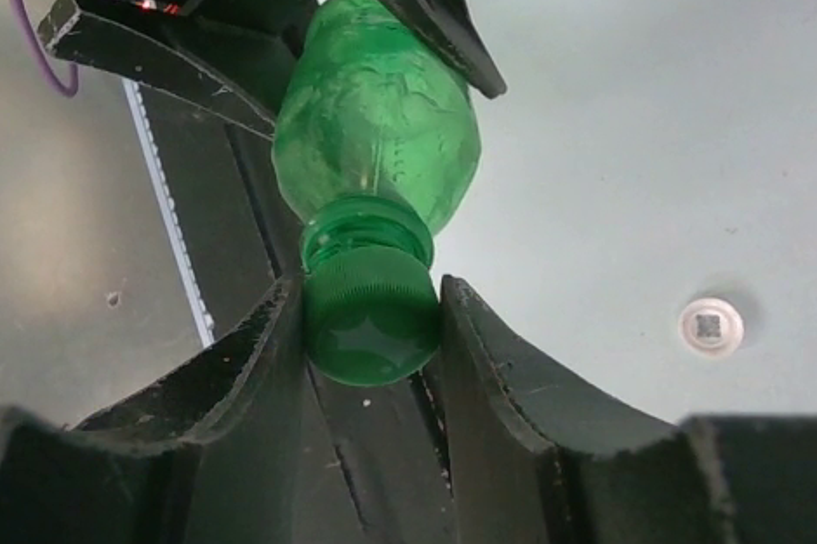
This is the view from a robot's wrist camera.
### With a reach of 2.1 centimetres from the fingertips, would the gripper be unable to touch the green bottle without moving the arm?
Yes.

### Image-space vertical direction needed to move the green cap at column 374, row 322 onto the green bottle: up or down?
Up.

